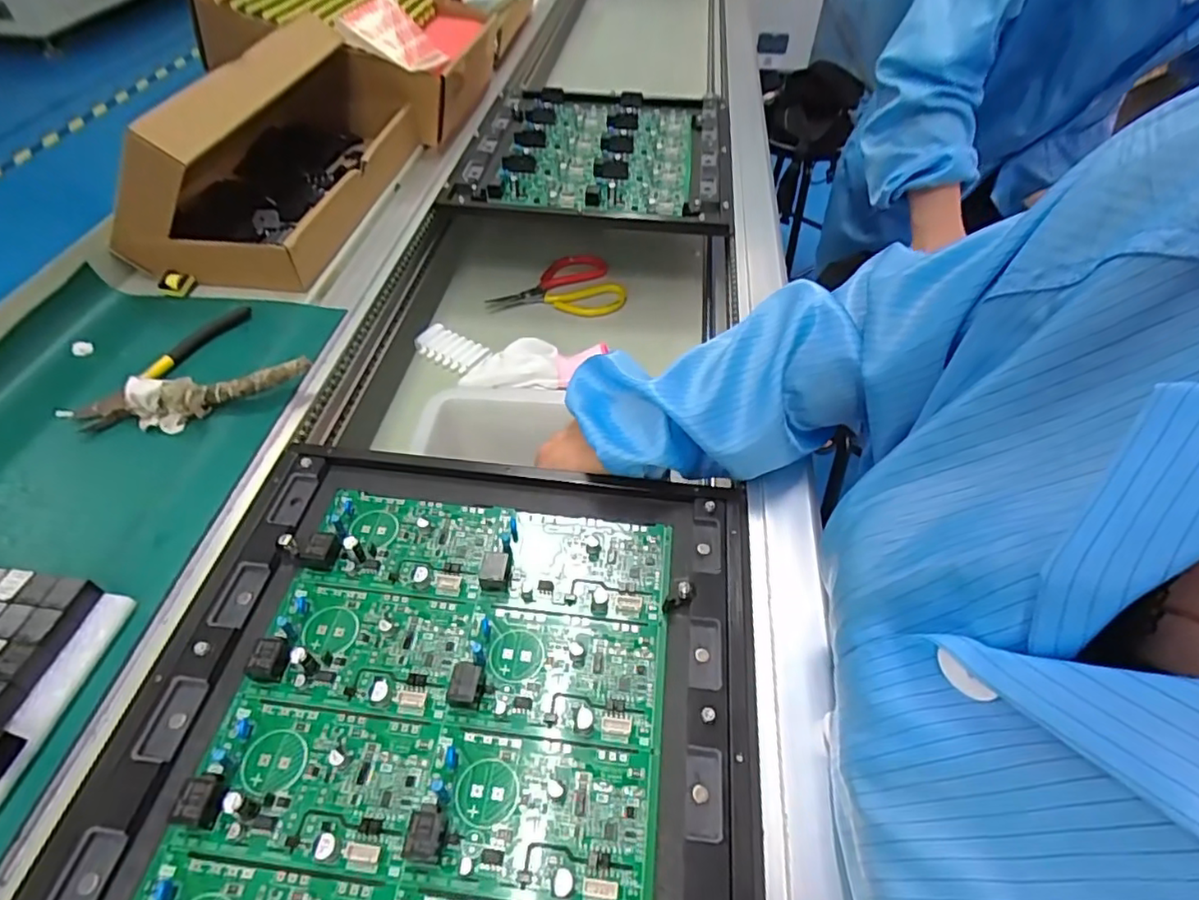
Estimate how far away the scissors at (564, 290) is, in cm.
75.0
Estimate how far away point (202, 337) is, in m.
0.498
